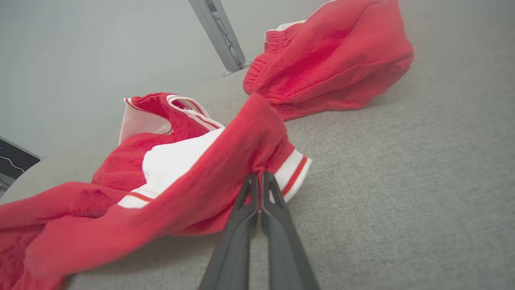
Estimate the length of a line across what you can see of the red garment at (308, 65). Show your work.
True span ≈ 13.2 cm
Opposite edges: (243, 87), (405, 35)
Span in the image = √((405 - 243)² + (87 - 35)²) = 170 px
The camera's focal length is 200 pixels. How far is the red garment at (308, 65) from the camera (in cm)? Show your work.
Distance from the camera = focal length · true span / span in the image = 200 · 13.2 / 170 = 15.5 cm
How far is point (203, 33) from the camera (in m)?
0.526
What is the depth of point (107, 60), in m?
0.559
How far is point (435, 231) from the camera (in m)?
0.108
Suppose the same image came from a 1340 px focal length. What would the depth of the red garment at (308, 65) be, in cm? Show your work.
Distance from the camera = focal length · true span / span in the image = 1340 · 13.2 / 170 = 104.0 cm
